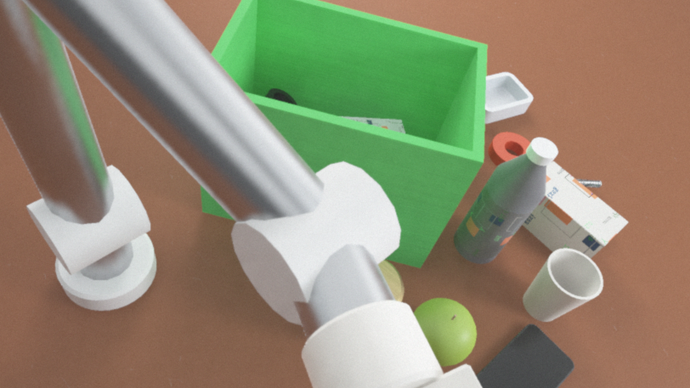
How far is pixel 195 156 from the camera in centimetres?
31.4

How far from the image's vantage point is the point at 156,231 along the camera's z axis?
26.09 inches

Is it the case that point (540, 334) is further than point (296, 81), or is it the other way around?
point (296, 81)

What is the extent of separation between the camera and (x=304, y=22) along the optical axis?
659 millimetres

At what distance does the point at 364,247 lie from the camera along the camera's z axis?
13.49 inches

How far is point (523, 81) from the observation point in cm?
98.5

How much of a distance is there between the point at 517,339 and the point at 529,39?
670 mm

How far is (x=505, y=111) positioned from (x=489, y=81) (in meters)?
0.072

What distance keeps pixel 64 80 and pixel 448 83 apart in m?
0.462

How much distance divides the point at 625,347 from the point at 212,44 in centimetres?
77.7

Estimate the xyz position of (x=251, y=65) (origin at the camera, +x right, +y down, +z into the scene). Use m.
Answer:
(-0.127, -0.175, 0.711)

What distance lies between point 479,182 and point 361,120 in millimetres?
240

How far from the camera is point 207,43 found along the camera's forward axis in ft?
2.937

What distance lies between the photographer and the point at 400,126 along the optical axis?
703 millimetres

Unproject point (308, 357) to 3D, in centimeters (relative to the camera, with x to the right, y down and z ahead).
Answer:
(-2.2, 9.6, 30.5)

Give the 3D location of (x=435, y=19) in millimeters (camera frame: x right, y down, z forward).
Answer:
(182, -352, 1059)

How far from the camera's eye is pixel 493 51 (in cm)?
102.6

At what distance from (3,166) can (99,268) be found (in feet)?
0.828

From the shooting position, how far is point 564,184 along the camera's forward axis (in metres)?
0.737
